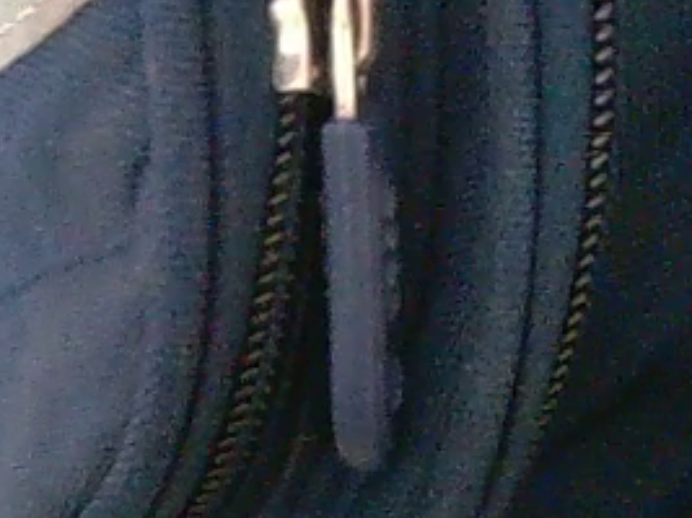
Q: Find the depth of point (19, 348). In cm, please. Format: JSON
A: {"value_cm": 11}
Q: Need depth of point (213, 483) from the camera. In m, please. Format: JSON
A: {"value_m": 0.10}
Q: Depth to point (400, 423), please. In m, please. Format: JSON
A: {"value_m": 0.09}
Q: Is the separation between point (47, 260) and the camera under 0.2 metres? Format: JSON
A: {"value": true}
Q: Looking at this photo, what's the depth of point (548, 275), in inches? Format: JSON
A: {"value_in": 3}
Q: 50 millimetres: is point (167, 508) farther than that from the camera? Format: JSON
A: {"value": true}
